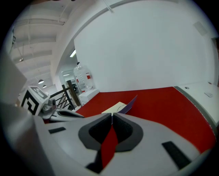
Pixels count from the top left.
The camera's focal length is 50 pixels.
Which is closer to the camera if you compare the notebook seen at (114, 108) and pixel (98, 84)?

The notebook seen at (114, 108).

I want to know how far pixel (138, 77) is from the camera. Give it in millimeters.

599 millimeters from the camera.

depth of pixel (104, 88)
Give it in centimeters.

Maybe 90 centimeters.

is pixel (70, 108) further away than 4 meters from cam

no

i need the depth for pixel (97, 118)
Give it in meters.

The depth is 0.08 meters.

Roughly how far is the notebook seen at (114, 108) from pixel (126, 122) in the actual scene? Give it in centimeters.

Around 40 centimeters, point to point.

